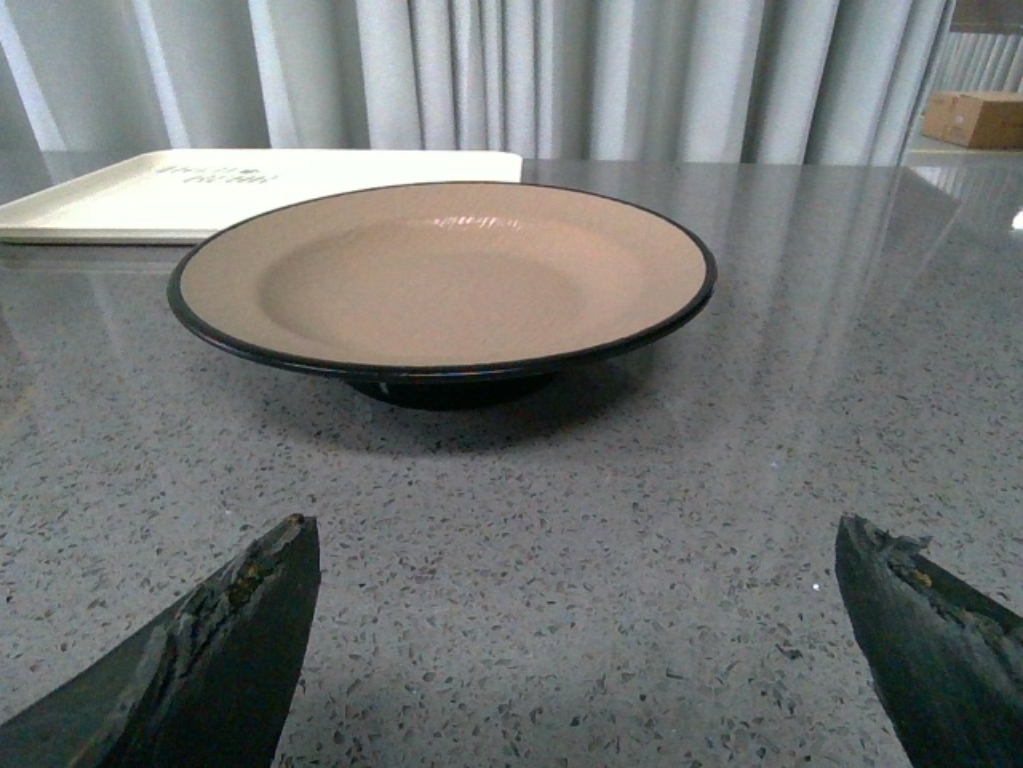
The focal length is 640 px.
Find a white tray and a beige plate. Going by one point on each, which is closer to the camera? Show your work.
White tray: pixel (240, 194), depth ≈ 54.6 cm
Beige plate: pixel (438, 271), depth ≈ 33.5 cm
Comparison: 33.5 < 54.6
Closer: beige plate
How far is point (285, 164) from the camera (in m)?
0.643
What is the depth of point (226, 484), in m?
0.214
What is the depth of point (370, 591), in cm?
17.4
